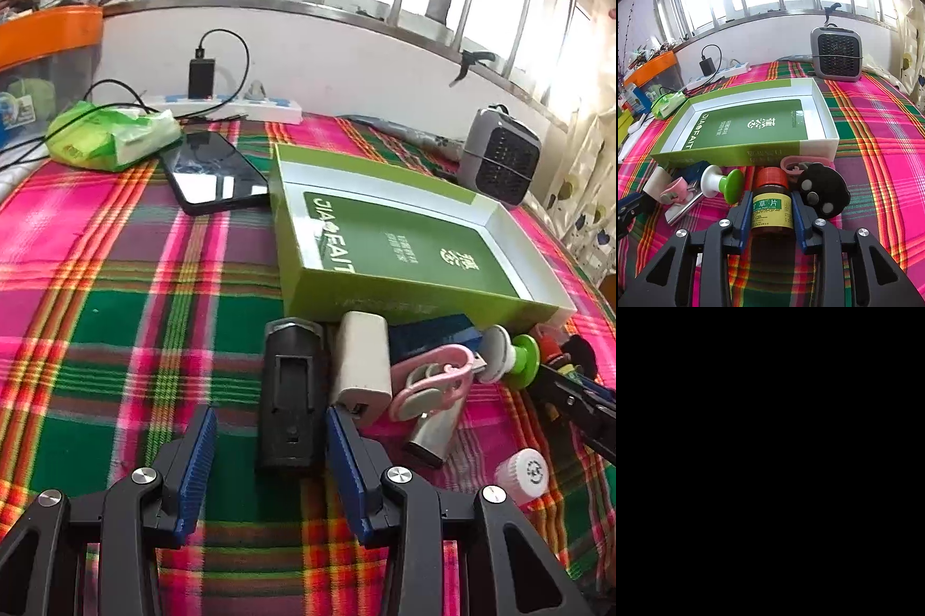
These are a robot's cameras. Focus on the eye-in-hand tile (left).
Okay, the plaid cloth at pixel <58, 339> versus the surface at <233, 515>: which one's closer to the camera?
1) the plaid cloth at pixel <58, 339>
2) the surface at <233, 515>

2

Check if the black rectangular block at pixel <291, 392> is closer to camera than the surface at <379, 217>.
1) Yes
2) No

1

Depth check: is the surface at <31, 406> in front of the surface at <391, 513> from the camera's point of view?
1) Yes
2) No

2

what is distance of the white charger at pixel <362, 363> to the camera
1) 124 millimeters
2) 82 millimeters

1

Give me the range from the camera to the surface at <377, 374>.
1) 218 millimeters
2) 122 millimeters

2

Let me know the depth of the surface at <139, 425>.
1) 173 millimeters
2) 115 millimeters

2

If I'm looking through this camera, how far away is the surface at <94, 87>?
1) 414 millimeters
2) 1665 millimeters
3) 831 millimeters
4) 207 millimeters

1

